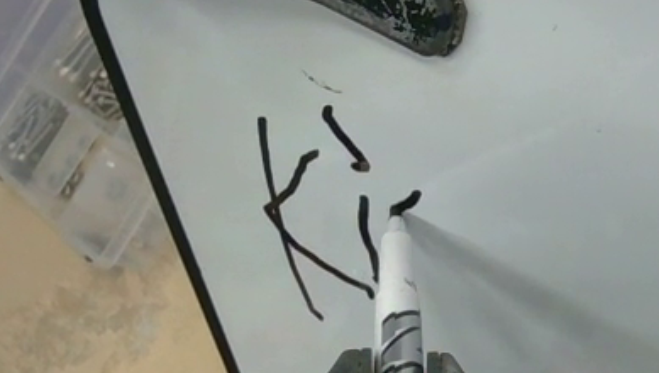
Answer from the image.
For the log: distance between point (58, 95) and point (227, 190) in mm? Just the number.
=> 387
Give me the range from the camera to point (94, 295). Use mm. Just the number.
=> 504
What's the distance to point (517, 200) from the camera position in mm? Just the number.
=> 168
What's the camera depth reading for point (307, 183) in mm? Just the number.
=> 202
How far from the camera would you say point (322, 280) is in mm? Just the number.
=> 217
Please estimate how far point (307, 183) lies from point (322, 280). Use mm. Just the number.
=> 32
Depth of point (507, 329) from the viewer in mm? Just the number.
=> 188
